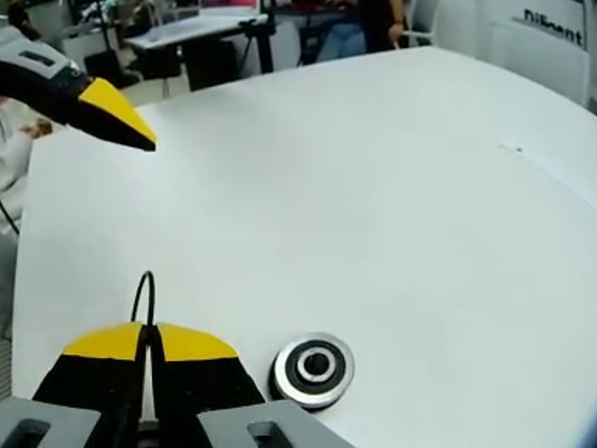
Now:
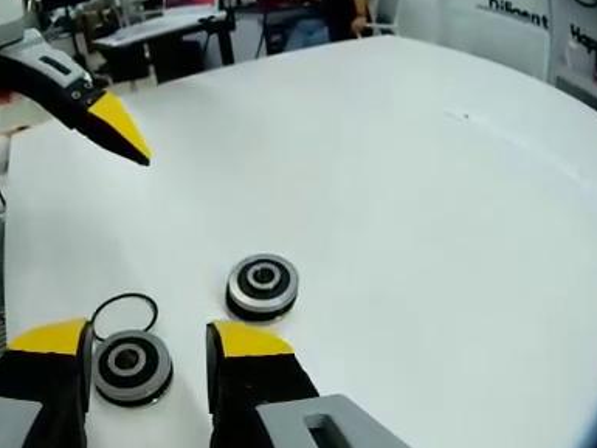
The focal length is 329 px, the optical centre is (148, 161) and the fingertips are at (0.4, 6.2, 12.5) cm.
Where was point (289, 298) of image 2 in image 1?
[343, 388]
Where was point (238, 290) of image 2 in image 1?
[285, 381]
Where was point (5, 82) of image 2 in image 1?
out of view
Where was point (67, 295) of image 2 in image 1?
[76, 317]
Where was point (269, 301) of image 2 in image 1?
[320, 396]
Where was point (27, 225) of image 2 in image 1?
[40, 240]
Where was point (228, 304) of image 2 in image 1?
[273, 394]
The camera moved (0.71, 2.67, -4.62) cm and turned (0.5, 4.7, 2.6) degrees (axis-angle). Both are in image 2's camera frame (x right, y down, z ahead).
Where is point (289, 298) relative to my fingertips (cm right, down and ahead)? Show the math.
Same point in image 1: (343, 388)
Lens distortion: too large to triangulate
Estimated depth: about 15.7 cm
Right of the camera: about 7.7 cm
Down from the camera: about 7.5 cm
From the fingertips = (right, down, depth) - fingertips = (7.7, 7.5, 15.7) - (0.4, 6.2, 12.5) = (7.3, 1.3, 3.2) cm
Would the fingertips close on that exact spot? no
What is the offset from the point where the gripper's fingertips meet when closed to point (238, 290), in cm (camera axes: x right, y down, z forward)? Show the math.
Same point in image 1: (285, 381)
Lens distortion: too large to triangulate
Estimated depth: about 16.9 cm
Right of the camera: about 5.0 cm
Down from the camera: about 7.2 cm
From the fingertips = (right, down, depth) - fingertips = (5.0, 7.2, 16.9) - (0.4, 6.2, 12.5) = (4.6, 1.0, 4.4) cm
Would the fingertips close on that exact spot? no
